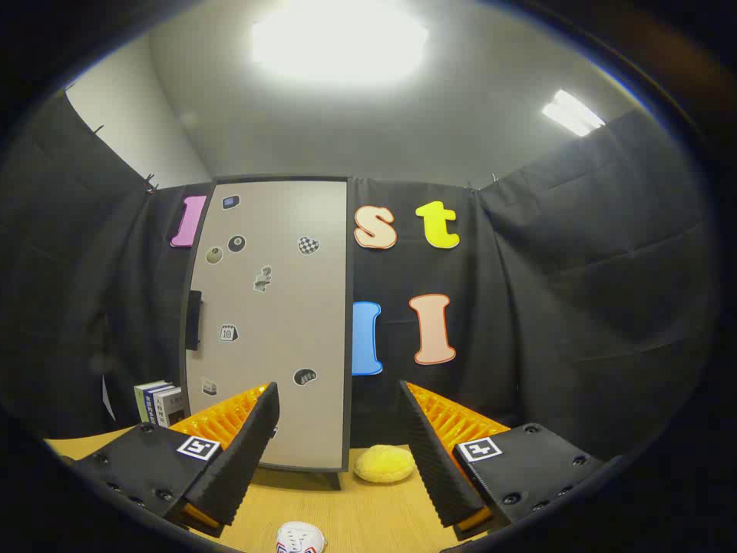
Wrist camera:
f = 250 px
Q: At which pixel can you see the dark handle, and how far away, in millimeters?
A: x=194, y=319, 444 millimeters
Q: Between the cabinet and the surface at x=385, y=411, what's closest to the camera? Reply in plain English.
A: Between the cabinet and the surface at x=385, y=411, the one more in the foreground is the cabinet.
